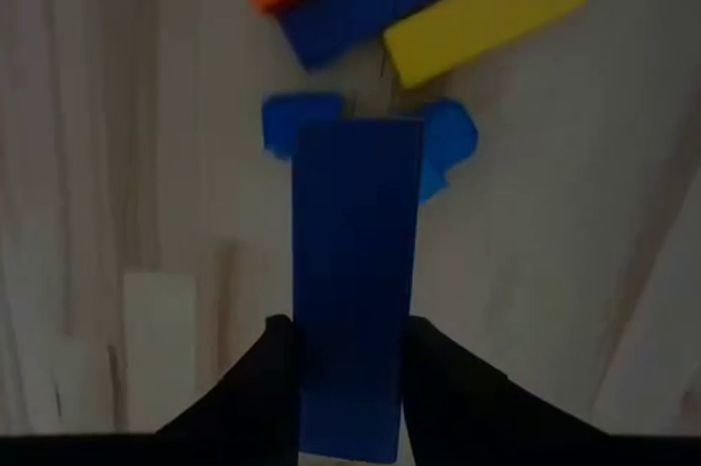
Input: After spinning the image half a turn, is the yellow bar on the left-hand side?
Output: Yes.
Input: If the long blue block @ (353, 258) and the yellow bar got mixed up and traded places, where would the yellow bar sit relative to the long blue block @ (353, 258) afterward, left or right?
Output: Left.
Input: Would a camera move just long enough to touch the long blue block @ (353, 258) be too short to touch the small blue block @ (445, 140)?
Output: Yes.
